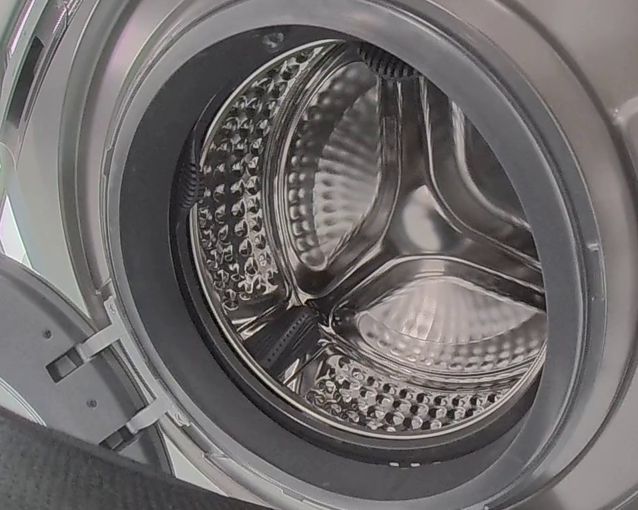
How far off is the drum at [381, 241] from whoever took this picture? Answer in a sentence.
It's roughly 18.0 inches from the lens.
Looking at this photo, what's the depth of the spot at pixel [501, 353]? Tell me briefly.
Approximately 15.6 inches.
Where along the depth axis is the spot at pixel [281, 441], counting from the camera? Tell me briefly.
About 11.3 inches from the camera.
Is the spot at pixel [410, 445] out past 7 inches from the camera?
yes
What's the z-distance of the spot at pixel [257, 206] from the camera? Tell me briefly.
Maybe 21.2 inches.
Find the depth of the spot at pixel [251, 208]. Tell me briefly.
Maybe 21.0 inches.
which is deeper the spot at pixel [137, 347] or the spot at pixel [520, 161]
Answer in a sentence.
It would be the spot at pixel [137, 347].
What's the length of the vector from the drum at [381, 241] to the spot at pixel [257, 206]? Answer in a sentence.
I'd say 7.7 inches.
